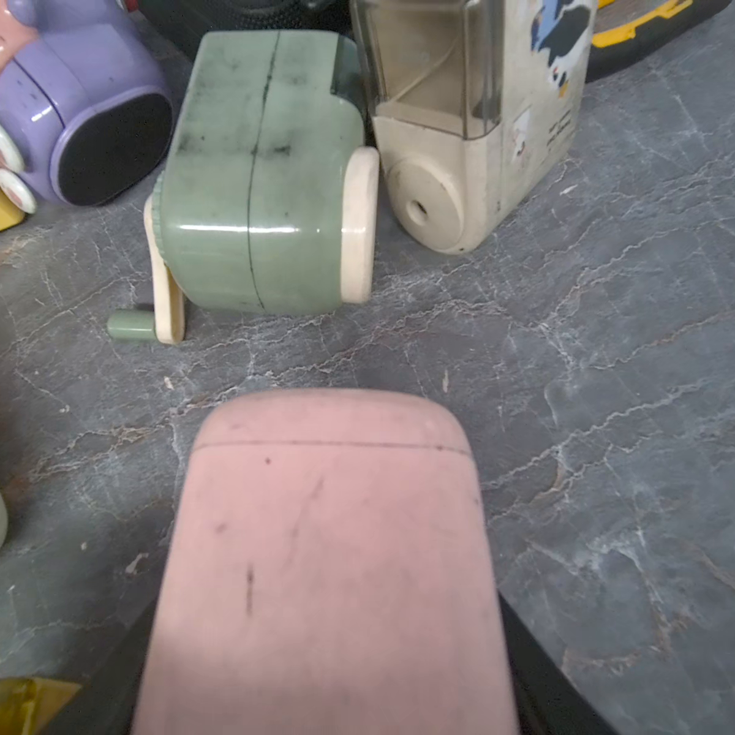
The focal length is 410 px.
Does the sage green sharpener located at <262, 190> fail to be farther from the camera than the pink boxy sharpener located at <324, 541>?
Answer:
no
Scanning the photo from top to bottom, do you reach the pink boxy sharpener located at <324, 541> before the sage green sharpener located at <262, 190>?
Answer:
no
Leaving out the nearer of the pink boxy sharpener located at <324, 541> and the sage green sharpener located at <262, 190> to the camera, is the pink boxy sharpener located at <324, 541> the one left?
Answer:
no
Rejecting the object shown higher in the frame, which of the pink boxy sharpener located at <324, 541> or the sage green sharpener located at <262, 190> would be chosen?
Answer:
the pink boxy sharpener
